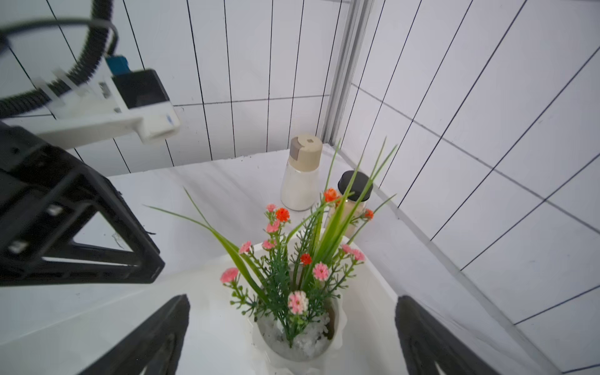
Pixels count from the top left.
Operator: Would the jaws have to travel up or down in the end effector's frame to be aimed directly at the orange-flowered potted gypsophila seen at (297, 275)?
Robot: Down
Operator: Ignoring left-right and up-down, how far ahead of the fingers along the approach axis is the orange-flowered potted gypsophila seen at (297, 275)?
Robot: About 5.3 centimetres
